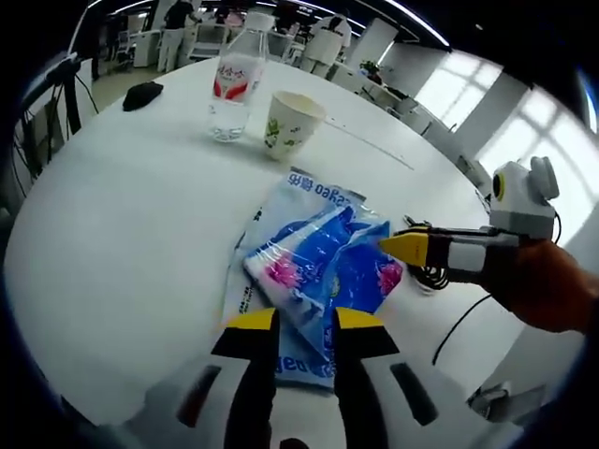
The range from the camera to pixel (301,59) is 188 cm.
The camera's distance to pixel (323,62) is greater than its distance to pixel (145,227) by 167 cm.
The range from the camera to pixel (254,199) is 20 cm.
Comparing pixel (255,112) with pixel (289,239), the object at greater depth is pixel (255,112).
